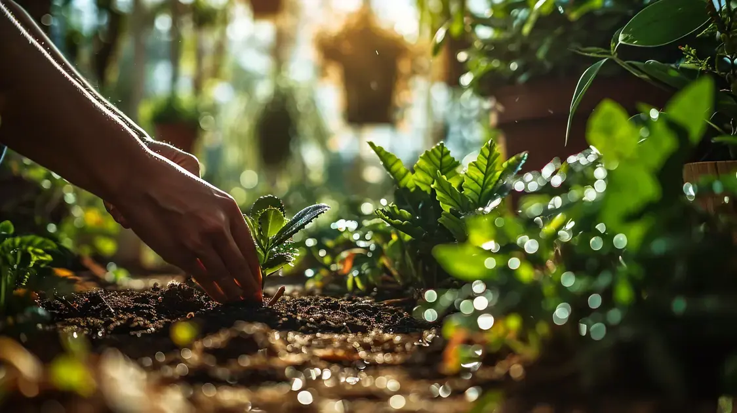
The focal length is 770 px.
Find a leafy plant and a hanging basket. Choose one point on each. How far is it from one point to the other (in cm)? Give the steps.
Leafy plant: at (441, 201), depth ≈ 101.1 cm
Hanging basket: at (367, 67), depth ≈ 246.7 cm
Offset in the image plane ≈ 44.9 cm
Depth offset = 246.7 - 101.1 = 145.6 cm
Total distance = √(offset in the image plane² + depth offset²) = √(44.9² + 145.6²) = 152.4 cm
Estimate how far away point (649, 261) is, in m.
0.671
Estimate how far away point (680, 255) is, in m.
0.657
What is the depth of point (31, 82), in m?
0.839
